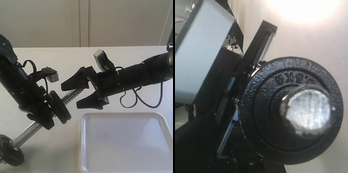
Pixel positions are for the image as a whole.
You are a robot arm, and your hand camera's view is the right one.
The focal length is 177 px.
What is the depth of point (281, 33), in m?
0.437
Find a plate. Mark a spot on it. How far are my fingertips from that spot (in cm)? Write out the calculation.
Where the fingertips would meet: at (285, 128), depth ~ 12.0 cm
Plate: at (265, 101), depth ~ 10.3 cm
Ahead = object depth - fingertip depth = 10.3 - 12.0 = -1.7 cm
Right of the fingertips ~ -1.2 cm
Down from the fingertips ~ -2.0 cm
Distance = sqrt(ahead**2 + right**2 + down**2) = sqrt((-1.7)**2 + (-1.2)**2 + (-2.0)**2) = 2.9 cm
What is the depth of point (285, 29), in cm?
41.9
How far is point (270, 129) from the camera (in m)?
0.105
